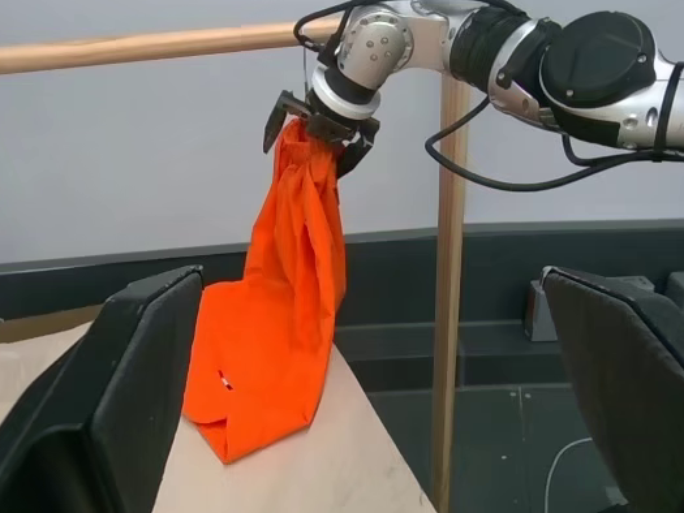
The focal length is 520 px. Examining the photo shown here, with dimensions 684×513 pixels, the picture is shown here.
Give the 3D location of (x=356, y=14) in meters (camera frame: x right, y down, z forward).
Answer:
(0.011, -0.200, 0.420)

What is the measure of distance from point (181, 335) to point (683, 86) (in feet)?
1.115

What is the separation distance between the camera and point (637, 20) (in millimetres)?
316

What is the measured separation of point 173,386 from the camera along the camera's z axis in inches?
3.36

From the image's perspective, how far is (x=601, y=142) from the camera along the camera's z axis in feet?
1.127

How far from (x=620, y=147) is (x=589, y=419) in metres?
0.298

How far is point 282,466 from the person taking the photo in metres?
0.413

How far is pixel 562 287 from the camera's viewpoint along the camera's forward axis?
102mm

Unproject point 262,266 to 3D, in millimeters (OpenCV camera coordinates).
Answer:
(-95, 11, 609)

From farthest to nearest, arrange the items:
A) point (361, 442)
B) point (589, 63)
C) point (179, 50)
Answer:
1. point (179, 50)
2. point (361, 442)
3. point (589, 63)

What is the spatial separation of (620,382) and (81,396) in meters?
0.079

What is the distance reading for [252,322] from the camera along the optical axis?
1.872 ft

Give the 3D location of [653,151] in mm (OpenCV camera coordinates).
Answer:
(197, -66, 327)

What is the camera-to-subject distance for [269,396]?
0.481 metres

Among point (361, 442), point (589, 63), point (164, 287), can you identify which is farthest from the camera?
point (361, 442)

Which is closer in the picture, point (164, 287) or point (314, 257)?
point (164, 287)

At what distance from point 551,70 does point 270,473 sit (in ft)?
1.190

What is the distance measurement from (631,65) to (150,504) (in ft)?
1.138

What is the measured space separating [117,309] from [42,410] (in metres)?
0.020

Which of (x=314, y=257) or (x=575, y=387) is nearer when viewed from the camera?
(x=575, y=387)

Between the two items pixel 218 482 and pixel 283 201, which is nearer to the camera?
pixel 218 482

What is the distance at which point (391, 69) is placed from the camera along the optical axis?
43.6cm

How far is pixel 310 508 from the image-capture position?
0.378 m
